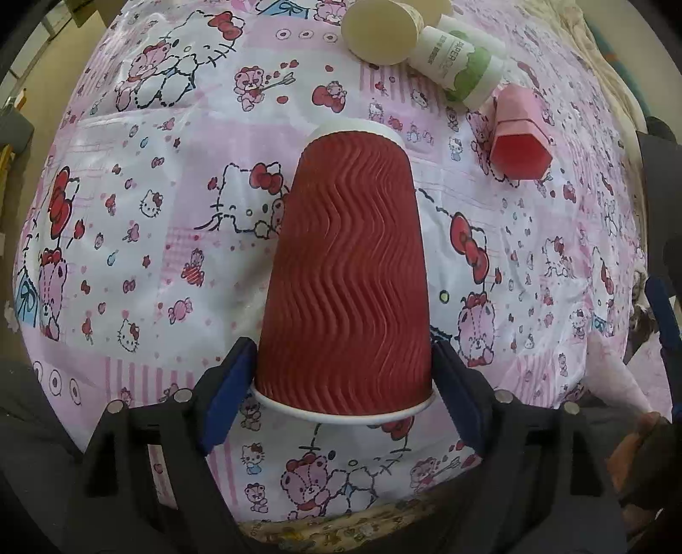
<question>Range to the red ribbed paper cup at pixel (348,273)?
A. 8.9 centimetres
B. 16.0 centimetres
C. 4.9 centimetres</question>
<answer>A.</answer>
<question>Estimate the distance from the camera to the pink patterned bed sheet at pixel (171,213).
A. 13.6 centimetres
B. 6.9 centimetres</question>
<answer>A.</answer>
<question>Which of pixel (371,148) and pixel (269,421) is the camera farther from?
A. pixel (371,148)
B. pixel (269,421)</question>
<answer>B.</answer>
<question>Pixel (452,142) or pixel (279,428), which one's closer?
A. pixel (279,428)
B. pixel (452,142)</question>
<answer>A.</answer>
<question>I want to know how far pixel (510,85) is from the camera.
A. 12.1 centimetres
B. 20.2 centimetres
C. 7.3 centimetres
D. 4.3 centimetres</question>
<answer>B.</answer>
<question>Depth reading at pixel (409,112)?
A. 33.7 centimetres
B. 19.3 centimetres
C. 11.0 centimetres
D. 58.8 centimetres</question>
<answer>B.</answer>
